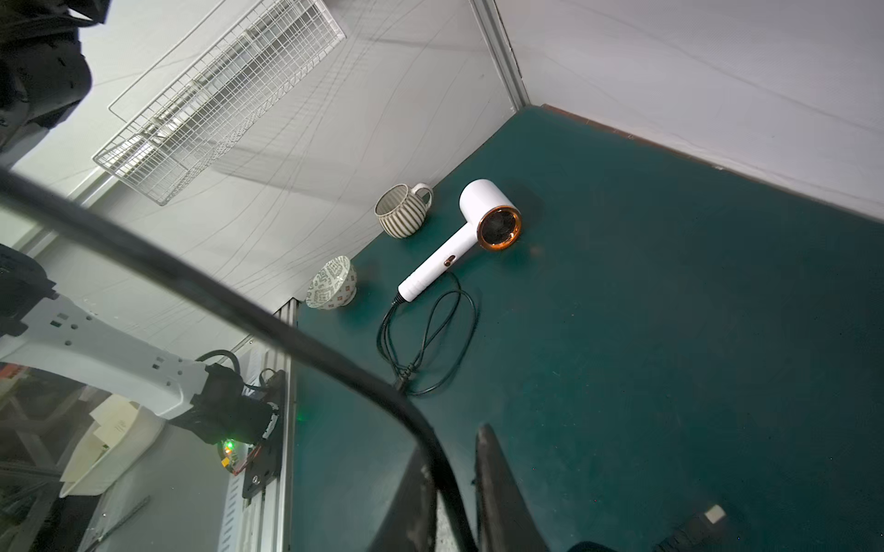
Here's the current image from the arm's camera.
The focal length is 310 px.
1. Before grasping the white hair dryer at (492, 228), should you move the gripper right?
Yes
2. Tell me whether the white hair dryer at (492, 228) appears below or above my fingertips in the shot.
Above
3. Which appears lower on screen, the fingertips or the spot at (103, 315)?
The fingertips
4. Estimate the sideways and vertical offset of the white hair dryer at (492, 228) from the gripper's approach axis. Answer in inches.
2.6 inches to the right, 3.3 inches down
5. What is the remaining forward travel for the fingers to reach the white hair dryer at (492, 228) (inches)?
Approximately 16.7 inches
